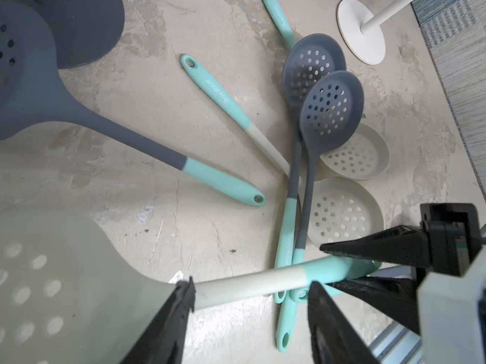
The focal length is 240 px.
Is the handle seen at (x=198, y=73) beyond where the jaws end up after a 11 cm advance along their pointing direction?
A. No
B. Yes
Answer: B
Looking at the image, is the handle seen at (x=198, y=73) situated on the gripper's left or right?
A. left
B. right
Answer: A
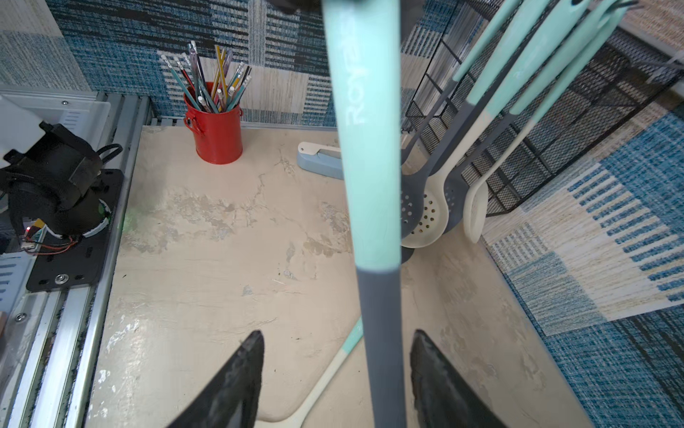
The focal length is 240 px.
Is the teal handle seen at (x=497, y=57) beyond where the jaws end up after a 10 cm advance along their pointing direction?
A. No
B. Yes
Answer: B
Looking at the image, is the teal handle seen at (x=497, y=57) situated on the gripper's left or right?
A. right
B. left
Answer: A
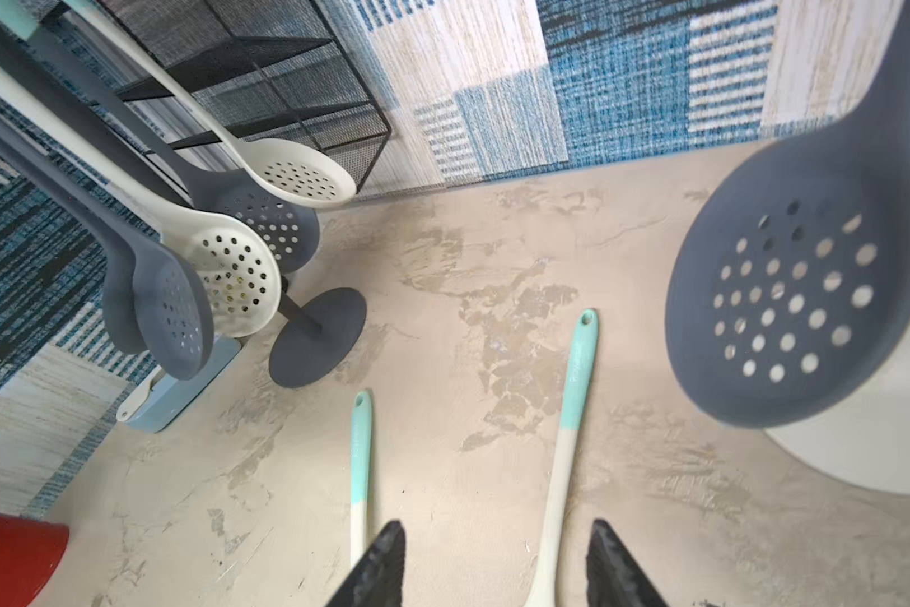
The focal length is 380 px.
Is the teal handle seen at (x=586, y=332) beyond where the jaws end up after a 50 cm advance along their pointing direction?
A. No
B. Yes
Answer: A
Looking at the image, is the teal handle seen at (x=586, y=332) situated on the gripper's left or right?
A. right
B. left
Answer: A
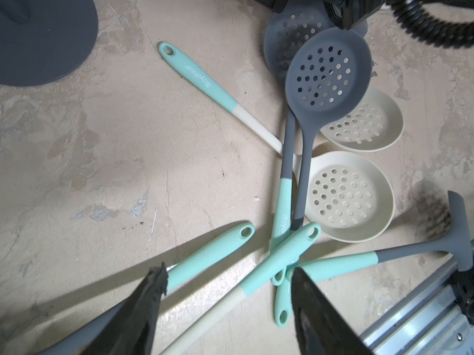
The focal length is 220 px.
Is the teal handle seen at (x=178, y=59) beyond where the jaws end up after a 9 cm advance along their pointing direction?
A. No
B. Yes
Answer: B
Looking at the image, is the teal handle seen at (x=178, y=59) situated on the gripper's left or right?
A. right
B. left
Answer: B
